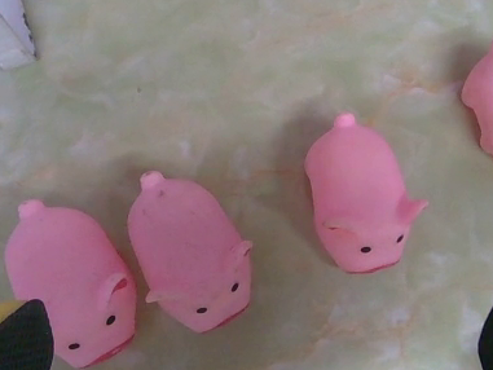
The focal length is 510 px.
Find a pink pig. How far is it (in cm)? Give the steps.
Position in the image: (64, 263)
Endpoints: (21, 206), (118, 352)
Size in the image = sqrt((118 - 21)**2 + (352 - 206)**2) = 175 px
True size ~ 5.1 cm
Depth = focal length * true size / size in the image = 510 * 5.1 / 175 = 14.9 cm
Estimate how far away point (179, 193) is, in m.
0.15
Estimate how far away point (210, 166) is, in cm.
17.8
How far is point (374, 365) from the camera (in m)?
0.16
